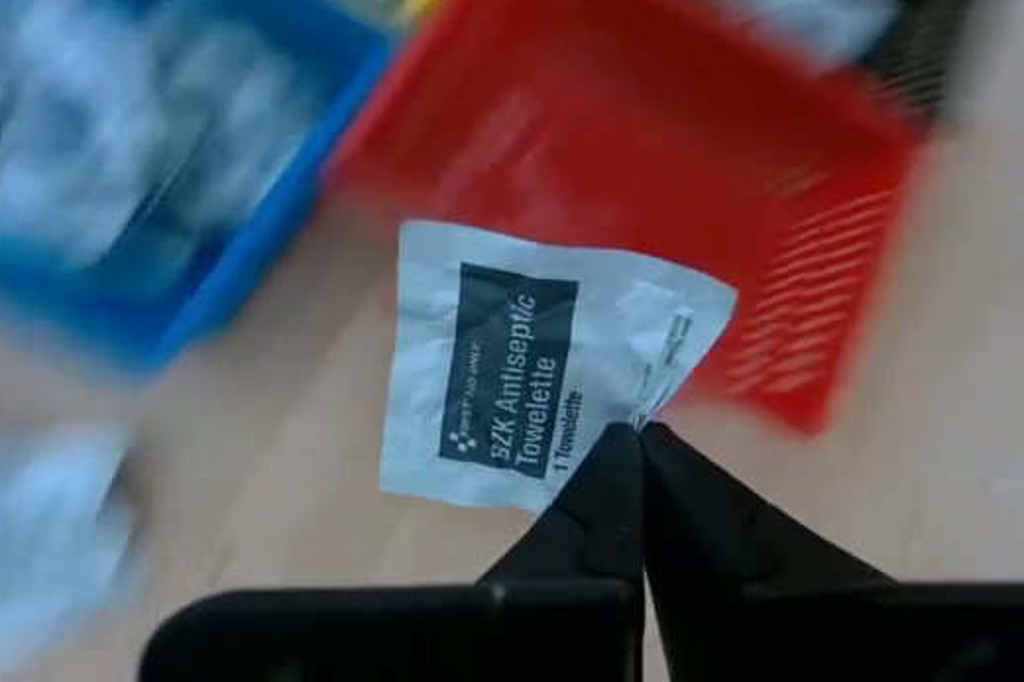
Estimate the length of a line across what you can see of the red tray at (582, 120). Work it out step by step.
Real size ~ 15.1 cm
Opposite edges: (406, 49), (873, 280)
Apparent size = sqrt((873 - 406)**2 + (280 - 49)**2) = 521 px
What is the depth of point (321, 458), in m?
0.20
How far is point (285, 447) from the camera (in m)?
0.20
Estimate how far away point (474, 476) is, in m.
0.11
